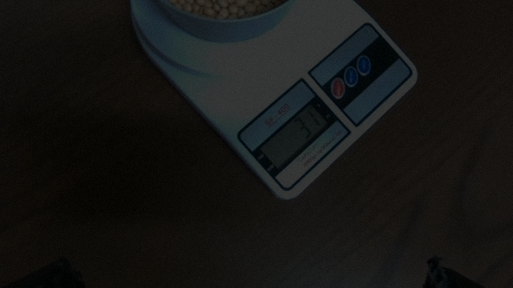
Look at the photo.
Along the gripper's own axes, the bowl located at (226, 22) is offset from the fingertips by 1.7 cm left, 5.0 cm up and 15.8 cm forward.
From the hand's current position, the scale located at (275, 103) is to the right.
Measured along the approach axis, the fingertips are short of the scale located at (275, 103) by 18.8 cm.
